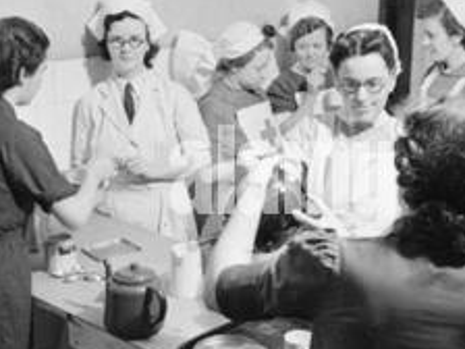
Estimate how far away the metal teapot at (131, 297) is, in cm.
215.2
